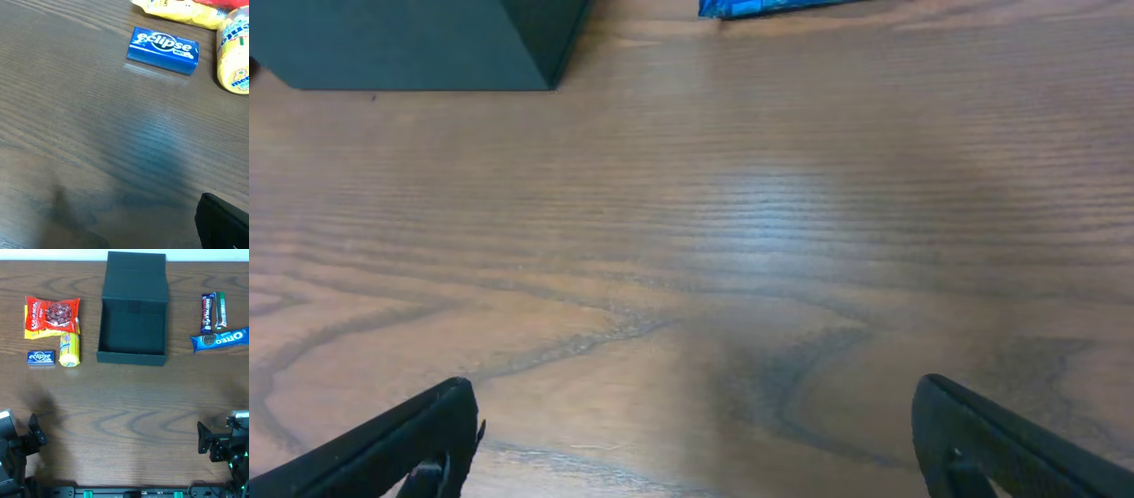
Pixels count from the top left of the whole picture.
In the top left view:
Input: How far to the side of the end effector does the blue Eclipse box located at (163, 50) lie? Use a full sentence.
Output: With respect to the gripper tips, the lateral displacement of the blue Eclipse box located at (163, 50) is 8 cm to the right.
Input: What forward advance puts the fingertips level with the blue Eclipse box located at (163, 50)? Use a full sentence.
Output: The axial distance from the jaws to the blue Eclipse box located at (163, 50) is 18 cm.
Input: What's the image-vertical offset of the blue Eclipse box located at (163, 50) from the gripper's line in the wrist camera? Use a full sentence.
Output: In gripper coordinates, the vertical delta from the gripper's pointing axis to the blue Eclipse box located at (163, 50) is 4 cm up.
